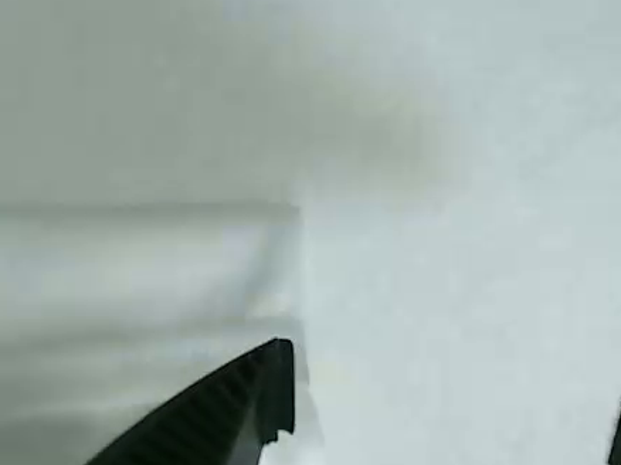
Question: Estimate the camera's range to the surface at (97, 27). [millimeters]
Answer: about 168 millimetres

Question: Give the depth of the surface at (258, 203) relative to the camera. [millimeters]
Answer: about 175 millimetres

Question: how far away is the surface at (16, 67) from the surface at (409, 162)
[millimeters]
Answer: about 106 millimetres

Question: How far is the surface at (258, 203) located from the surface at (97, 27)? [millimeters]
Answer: about 61 millimetres

